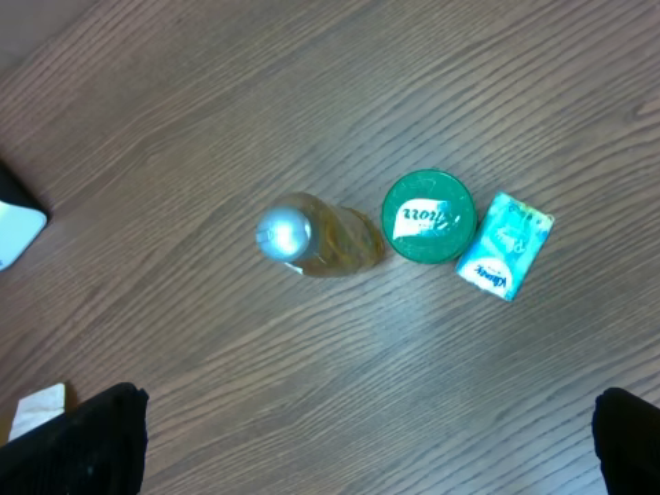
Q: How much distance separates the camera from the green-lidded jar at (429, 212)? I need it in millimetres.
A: about 297 millimetres
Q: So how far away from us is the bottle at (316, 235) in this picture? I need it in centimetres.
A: about 24.0 centimetres
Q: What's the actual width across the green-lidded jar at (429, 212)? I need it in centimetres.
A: about 6.3 centimetres
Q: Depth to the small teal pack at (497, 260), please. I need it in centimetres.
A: about 34.7 centimetres
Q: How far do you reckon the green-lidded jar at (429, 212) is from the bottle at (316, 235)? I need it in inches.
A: about 3.5 inches
